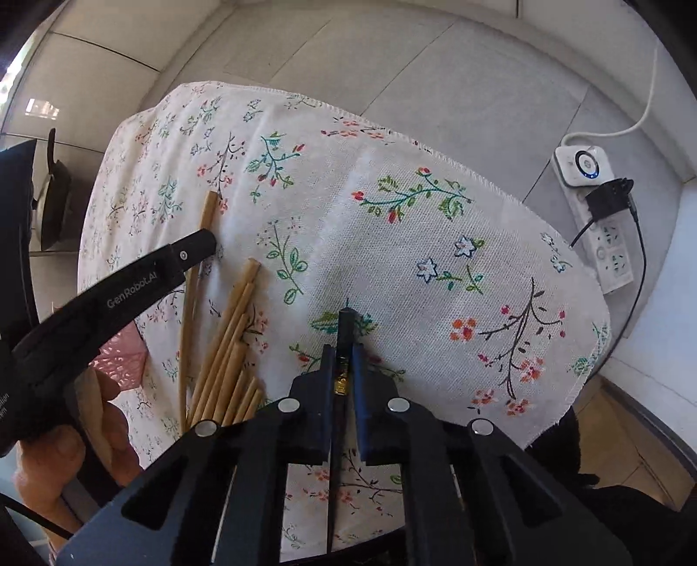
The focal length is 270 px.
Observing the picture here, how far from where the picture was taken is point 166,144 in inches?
7.85

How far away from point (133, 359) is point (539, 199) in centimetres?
53.6

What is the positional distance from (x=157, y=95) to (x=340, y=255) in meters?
1.26

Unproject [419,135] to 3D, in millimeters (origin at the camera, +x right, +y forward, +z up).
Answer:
(118, 363, 241)

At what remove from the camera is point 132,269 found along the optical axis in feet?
0.27

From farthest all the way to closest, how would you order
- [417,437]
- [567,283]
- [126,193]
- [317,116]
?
[126,193] > [317,116] > [567,283] > [417,437]

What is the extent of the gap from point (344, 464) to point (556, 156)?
0.41m

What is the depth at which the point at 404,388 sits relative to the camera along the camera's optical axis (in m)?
0.11

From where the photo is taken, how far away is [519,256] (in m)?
0.10

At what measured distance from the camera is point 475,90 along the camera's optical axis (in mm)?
316

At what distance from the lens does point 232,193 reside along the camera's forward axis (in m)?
0.15

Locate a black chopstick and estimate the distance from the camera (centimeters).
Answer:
(343, 335), 12.1 centimeters

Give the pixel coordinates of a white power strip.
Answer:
(610, 250)

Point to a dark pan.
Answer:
(54, 191)

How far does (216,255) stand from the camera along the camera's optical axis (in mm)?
162

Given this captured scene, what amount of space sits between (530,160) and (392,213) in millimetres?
348

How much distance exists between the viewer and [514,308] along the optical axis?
0.09 m

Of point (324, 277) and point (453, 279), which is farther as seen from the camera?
point (324, 277)

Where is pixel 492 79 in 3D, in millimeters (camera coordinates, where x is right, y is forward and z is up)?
(254, 300, 357)
